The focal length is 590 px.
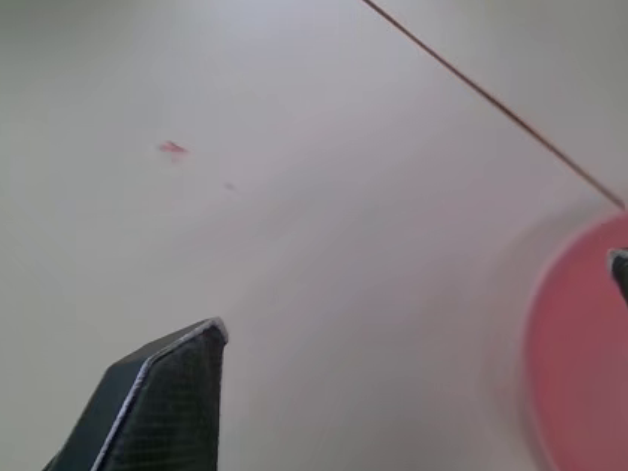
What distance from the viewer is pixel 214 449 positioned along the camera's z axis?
0.092 meters

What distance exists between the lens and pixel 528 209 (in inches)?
10.24

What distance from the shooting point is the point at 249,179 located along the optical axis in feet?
0.878

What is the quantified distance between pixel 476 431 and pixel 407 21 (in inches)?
8.30

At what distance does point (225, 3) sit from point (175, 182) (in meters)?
0.111

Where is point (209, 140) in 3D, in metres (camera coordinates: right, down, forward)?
(-0.048, -0.044, 0.282)

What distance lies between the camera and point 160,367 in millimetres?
79

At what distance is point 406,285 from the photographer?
24.1 cm

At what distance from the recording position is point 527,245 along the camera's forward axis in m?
0.251

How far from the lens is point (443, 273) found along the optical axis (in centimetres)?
24.4

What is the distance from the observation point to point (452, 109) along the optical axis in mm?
286

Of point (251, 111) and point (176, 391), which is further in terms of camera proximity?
point (251, 111)

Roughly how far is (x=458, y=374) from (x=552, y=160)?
0.117 metres

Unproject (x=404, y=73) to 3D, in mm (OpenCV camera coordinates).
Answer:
(46, -80, 295)

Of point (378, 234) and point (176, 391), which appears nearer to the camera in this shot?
point (176, 391)

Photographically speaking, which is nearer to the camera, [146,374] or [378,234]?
[146,374]

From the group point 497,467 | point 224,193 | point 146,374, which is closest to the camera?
point 146,374

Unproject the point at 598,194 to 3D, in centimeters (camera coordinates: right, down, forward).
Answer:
(13.2, -1.9, 26.4)

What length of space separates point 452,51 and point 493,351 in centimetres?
15.9

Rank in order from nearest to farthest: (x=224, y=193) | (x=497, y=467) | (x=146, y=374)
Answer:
1. (x=146, y=374)
2. (x=497, y=467)
3. (x=224, y=193)

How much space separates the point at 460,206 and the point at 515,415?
93 millimetres

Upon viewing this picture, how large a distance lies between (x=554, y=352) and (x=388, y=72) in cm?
15.6

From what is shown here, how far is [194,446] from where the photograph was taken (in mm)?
85
